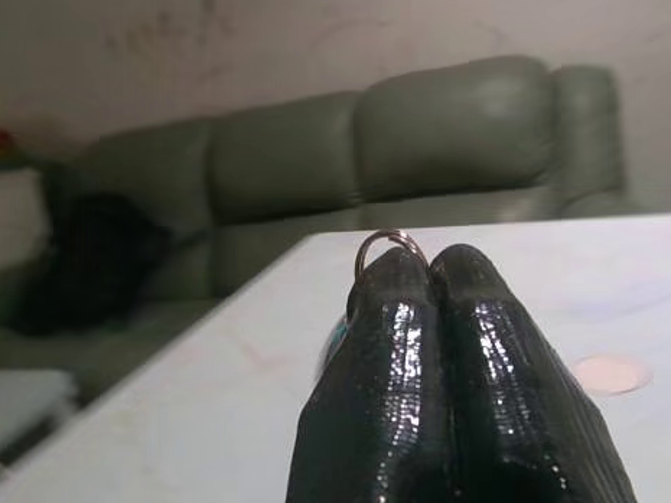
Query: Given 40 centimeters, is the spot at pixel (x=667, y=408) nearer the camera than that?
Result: yes
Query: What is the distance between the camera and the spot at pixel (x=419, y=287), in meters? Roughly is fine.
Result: ~0.08 meters
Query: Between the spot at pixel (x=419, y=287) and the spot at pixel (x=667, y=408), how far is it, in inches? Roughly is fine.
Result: ~12 inches
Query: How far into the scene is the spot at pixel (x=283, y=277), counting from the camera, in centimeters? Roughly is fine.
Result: ~74 centimeters
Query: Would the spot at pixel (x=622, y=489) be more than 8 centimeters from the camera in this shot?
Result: no
